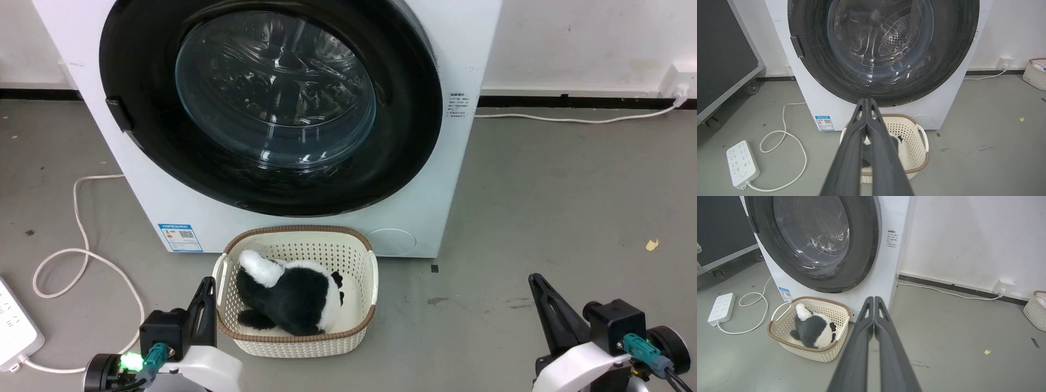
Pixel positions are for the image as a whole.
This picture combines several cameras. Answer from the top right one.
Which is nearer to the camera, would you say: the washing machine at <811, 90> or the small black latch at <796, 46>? the small black latch
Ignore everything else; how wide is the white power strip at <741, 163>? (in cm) ~11.6 cm
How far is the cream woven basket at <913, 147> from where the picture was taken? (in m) ~0.532 m
